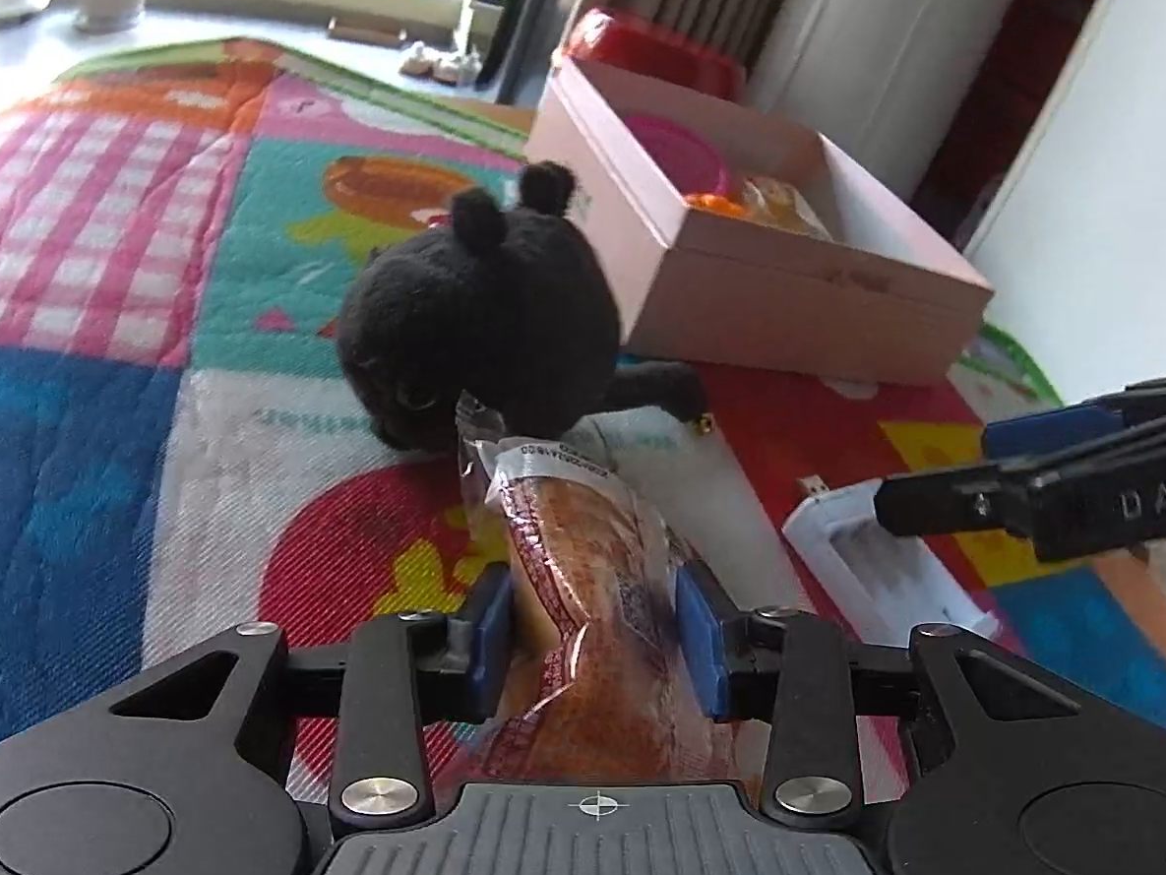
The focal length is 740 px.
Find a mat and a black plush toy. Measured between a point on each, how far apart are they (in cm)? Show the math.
Mat: pixel (53, 445), depth ≈ 16.5 cm
Black plush toy: pixel (486, 317), depth ≈ 18.6 cm
Difference in the image plane ≈ 12.8 cm
Depth difference = 18.6 - 16.5 = 2.1 cm
Distance = √(difference in the image plane² + depth difference²) = √(12.8² + 2.1²) = 13.0 cm
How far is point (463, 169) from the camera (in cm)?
39.2
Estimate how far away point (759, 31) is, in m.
1.168
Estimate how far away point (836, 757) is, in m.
0.066
